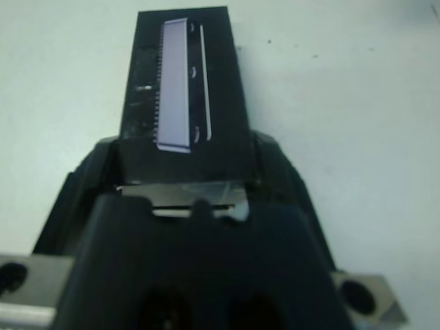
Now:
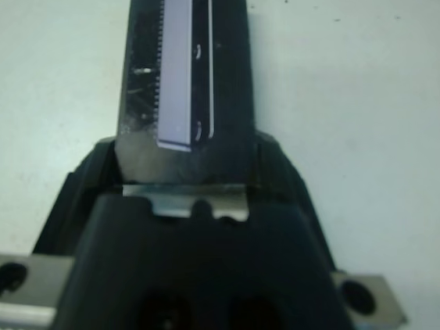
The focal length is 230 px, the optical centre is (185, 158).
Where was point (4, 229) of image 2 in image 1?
hidden
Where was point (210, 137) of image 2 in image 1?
moved
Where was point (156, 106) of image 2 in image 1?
moved
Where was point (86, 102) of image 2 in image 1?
hidden
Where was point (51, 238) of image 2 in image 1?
on the gripper
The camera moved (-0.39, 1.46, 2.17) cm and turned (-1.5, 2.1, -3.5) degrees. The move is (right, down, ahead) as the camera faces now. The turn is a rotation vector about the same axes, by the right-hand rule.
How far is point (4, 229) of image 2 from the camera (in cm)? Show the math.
In image 1: hidden, so can't triangulate
Estimated depth: about 12.5 cm
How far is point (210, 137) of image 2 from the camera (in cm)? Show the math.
In image 1: it moved, so can't triangulate
Estimated depth: about 9.1 cm
